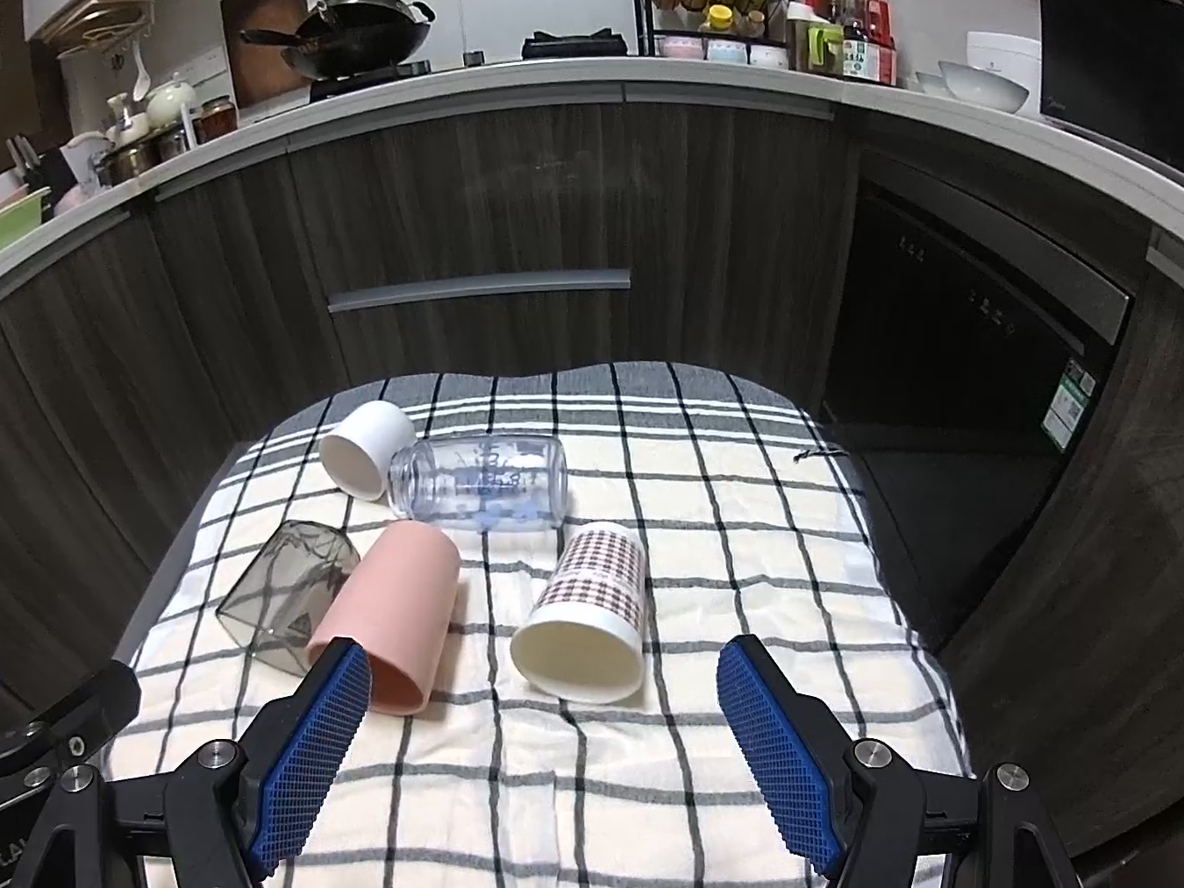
Need the houndstooth paper cup located at (576, 648)'s length.
1: 5.5cm 2: 10.1cm
2: 10.1cm
Which one's nearer, the cloth or the dishwasher?
1: the dishwasher 2: the cloth
2: the cloth
Does the houndstooth paper cup located at (576, 648) fit in 10cm of space side to side?
1: Yes 2: No
1: Yes
how far away is the pink cup located at (395, 600) from the camera in this shot
1: 28.5cm 2: 55.8cm
1: 28.5cm
